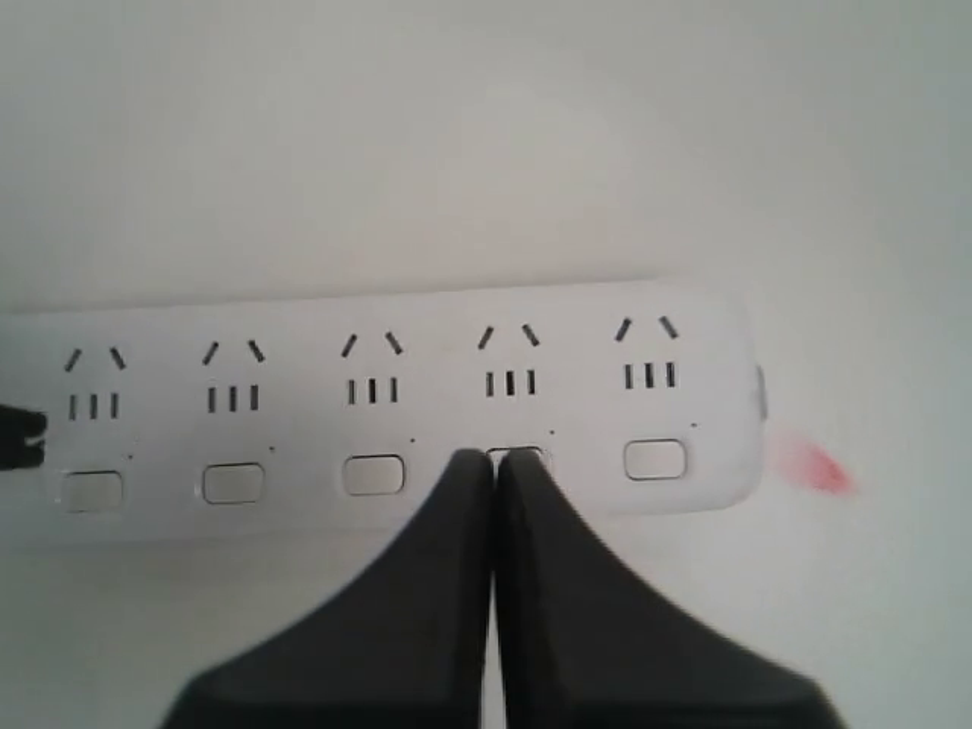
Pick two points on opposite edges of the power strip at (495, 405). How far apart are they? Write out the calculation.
True size: about 21.5 cm
Edges: (49, 429), (762, 391)
Apparent size = sqrt((762 - 49)^2 + (429 - 391)^2) = 714 px
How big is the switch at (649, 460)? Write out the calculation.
True size: about 1.8 cm
Edges: (624, 460), (685, 460)
Apparent size = 685 - 624 = 61 px
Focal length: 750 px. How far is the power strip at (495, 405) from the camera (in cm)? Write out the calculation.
Distance from the camera = focal length * true size / apparent size = 750 * 21.5 / 714 = 22.6 cm
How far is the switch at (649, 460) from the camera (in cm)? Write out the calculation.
Distance from the camera = focal length * true size / apparent size = 750 * 1.8 / 61 = 22.1 cm
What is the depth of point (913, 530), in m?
0.243
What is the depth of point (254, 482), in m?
0.227
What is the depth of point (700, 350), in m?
0.227
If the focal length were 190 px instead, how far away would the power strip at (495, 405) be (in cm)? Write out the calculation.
Distance from the camera = focal length * true size / apparent size = 190 * 21.5 / 714 = 5.7 cm
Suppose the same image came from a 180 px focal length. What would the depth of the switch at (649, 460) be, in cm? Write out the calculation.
Distance from the camera = focal length * true size / apparent size = 180 * 1.8 / 61 = 5.3 cm
